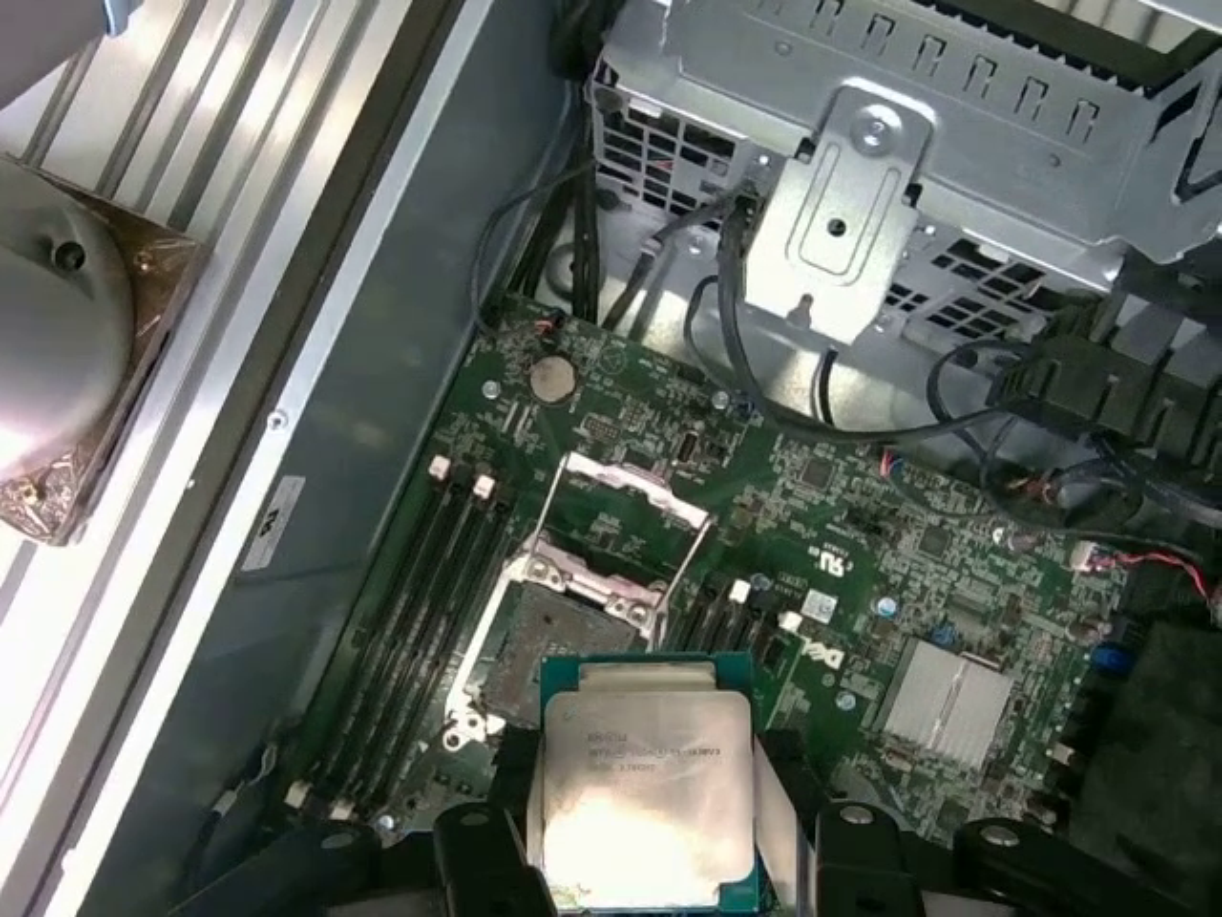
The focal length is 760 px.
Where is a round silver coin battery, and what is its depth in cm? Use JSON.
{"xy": [554, 379], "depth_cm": 32.8}
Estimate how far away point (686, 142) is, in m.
0.279
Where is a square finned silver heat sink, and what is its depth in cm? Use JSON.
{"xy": [949, 702], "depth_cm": 31.5}
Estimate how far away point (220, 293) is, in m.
0.364
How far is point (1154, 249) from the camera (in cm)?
21.9
